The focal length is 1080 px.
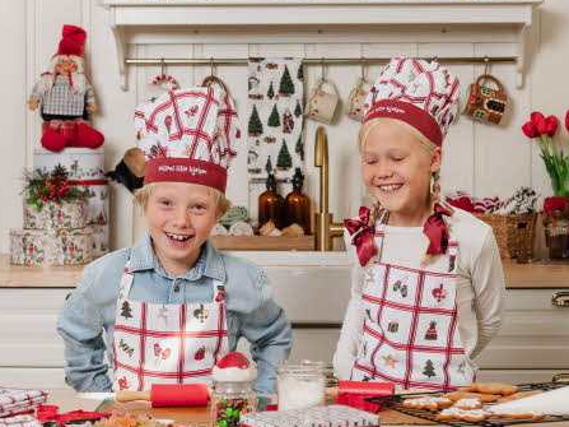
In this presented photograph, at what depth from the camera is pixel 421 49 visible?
3330mm

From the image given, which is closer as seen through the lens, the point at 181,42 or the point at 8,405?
the point at 8,405

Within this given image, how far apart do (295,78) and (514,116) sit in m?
0.69

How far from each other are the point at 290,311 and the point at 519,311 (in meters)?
0.61

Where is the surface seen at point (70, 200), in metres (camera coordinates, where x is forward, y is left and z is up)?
(3.16, 0.62, 0.04)

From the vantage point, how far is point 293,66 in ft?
10.9

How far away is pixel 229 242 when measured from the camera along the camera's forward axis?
3.12 metres

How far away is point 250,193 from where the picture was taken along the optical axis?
132 inches

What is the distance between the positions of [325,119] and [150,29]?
60 centimetres

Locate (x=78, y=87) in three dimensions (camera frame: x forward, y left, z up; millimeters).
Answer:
(3274, 625, 382)

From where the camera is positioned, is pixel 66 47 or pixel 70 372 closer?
pixel 70 372

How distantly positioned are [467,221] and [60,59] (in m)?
1.61

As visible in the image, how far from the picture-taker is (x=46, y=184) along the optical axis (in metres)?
3.12

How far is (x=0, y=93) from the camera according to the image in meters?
3.37

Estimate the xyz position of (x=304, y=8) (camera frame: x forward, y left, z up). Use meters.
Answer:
(3.11, -0.06, 0.59)

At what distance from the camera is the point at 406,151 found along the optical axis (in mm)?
2040

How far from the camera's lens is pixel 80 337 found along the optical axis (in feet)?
6.63

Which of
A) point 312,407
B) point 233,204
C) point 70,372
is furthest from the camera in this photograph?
point 233,204

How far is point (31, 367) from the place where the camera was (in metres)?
2.92

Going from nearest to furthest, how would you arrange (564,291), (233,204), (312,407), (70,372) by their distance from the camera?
1. (312,407)
2. (70,372)
3. (564,291)
4. (233,204)

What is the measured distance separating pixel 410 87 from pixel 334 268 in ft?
3.14

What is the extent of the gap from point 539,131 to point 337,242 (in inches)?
27.1

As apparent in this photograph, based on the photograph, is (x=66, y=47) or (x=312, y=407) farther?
(x=66, y=47)
